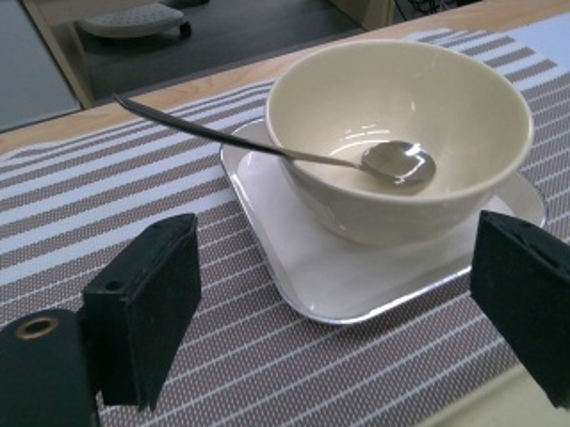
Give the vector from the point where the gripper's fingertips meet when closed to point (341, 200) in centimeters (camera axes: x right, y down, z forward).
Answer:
(0.9, -1.3, 4.1)

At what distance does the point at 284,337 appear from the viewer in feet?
0.598

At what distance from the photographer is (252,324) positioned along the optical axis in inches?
7.37

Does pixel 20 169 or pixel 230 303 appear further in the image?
pixel 20 169

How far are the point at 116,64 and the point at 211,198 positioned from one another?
1.560 metres

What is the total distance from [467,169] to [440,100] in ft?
0.143

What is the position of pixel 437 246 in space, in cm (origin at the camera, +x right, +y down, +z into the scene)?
(8.2, 1.8, 20.5)

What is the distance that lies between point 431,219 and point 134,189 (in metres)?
0.184

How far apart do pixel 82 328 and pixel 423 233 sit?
0.481ft

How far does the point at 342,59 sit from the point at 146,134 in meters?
0.155

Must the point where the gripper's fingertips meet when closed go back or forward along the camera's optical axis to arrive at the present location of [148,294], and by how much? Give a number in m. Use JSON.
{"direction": "back", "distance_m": 0.042}

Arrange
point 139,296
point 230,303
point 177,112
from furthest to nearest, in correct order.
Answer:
point 177,112 > point 230,303 > point 139,296

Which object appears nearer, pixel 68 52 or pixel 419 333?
pixel 419 333

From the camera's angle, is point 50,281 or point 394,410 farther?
point 50,281

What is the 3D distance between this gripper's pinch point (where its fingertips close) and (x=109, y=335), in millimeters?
65

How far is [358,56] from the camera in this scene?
0.216m

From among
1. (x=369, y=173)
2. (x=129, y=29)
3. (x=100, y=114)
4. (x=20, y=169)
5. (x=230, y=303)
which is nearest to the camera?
(x=230, y=303)

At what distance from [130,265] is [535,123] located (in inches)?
11.52

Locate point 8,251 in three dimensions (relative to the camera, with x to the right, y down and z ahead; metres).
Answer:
(-0.159, 0.022, 0.226)

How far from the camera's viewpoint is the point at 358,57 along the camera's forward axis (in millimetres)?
216

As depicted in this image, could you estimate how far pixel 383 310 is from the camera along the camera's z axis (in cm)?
16.9

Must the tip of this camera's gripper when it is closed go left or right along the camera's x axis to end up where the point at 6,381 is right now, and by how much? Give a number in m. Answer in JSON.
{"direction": "left", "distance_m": 0.051}

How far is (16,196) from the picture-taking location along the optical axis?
0.254 m

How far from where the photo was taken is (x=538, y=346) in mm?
75

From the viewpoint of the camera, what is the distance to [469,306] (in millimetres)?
185

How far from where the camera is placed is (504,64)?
0.315 meters

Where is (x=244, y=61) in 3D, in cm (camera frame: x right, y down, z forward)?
(-15.5, -59.3, 150.7)
